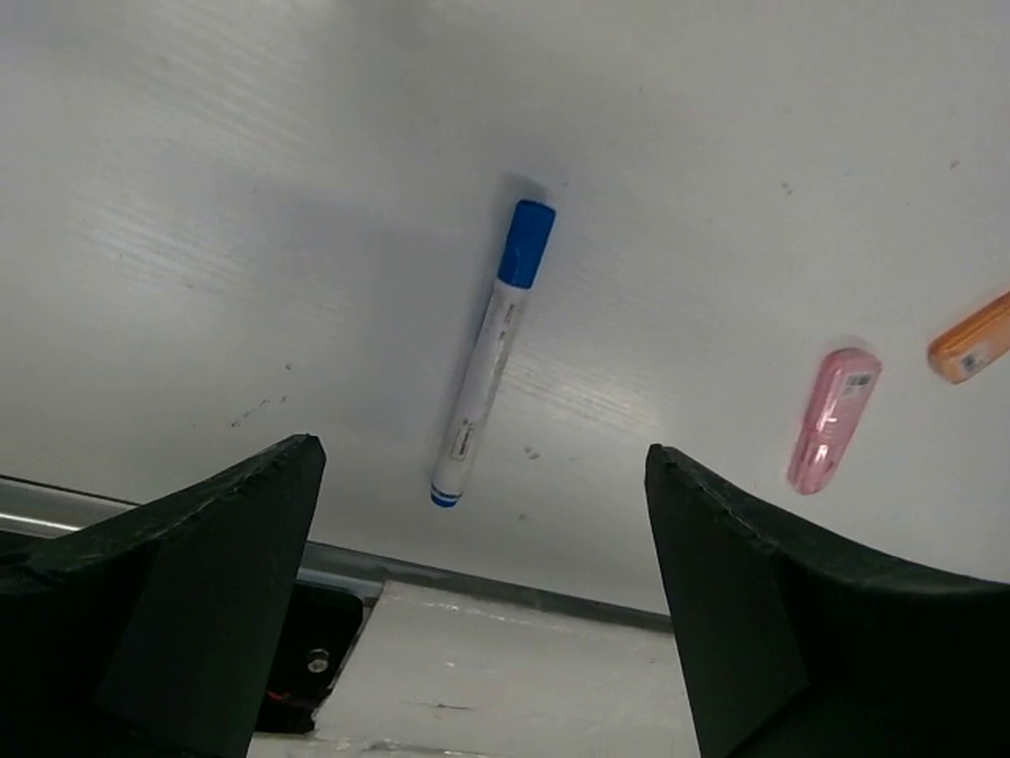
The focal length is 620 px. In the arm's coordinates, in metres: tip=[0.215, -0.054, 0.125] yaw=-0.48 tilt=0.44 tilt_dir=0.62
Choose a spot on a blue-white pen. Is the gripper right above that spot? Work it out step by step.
Blue-white pen: pixel (493, 351)
Where the gripper would land: (430, 294)
Error right in the picture ≈ 0.025 m
Error up in the picture ≈ -0.027 m
Picture right, in the arm's axes = (cos(yaw), sin(yaw)) = (cos(-0.48), sin(-0.48)) = (0.887, -0.462)
Picture up, in the arm's axes = (-sin(yaw), cos(yaw)) = (0.462, 0.887)
Move = error right · picture right + error up · picture up = 0.025 · (0.887, -0.462) + (-0.027) · (0.462, 0.887) = (0.010, -0.035) m
Goal = tip + move = (0.215, -0.054) + (0.010, -0.035) = (0.225, -0.089) m
Length of the move = √(0.010² + (-0.035)²) = 0.036 m
Lined up (within 0.02 m)? 0.036 ≥ 0.02, so no
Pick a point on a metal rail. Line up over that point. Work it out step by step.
Metal rail: pixel (472, 583)
Where the gripper would land: (430, 294)
Error right in the picture ≈ 0.015 m
Error up in the picture ≈ -0.168 m
Picture right, in the arm's axes = (cos(yaw), sin(yaw)) = (cos(-0.48), sin(-0.48)) = (0.887, -0.462)
Picture up, in the arm's axes = (-sin(yaw), cos(yaw)) = (0.462, 0.887)
Move = error right · picture right + error up · picture up = 0.015 · (0.887, -0.462) + (-0.168) · (0.462, 0.887) = (-0.064, -0.156) m
Goal = tip + move = (0.215, -0.054) + (-0.064, -0.156) = (0.151, -0.210) m
Length of the move = √((-0.064)² + (-0.156)²) = 0.169 m
Lined up already (within 0.02 m)? 0.169 ≥ 0.02, so no
